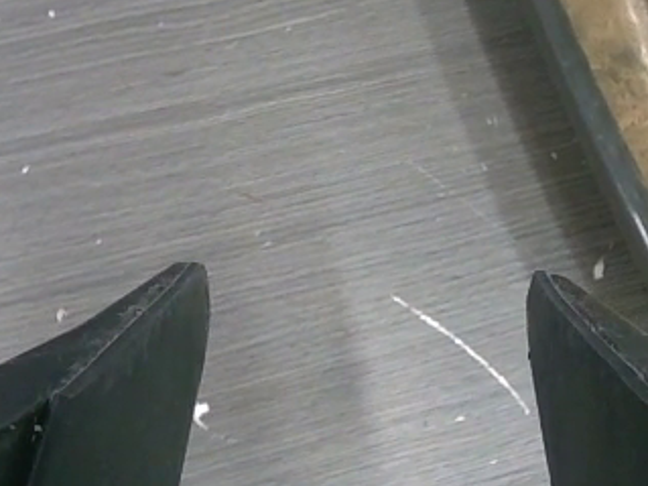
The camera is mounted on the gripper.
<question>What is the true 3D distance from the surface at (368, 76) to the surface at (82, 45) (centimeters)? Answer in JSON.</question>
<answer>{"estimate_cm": 12.9}</answer>
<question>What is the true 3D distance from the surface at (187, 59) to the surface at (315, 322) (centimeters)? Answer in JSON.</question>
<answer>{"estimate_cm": 13.1}</answer>
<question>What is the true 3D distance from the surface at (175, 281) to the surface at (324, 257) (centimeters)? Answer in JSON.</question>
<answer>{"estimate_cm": 21.6}</answer>
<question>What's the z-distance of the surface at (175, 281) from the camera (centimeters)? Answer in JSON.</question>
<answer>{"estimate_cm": 13.5}</answer>
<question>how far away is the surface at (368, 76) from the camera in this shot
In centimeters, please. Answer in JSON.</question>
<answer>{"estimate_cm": 36.3}</answer>
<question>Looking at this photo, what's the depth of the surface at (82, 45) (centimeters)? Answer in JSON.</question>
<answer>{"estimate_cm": 35.8}</answer>
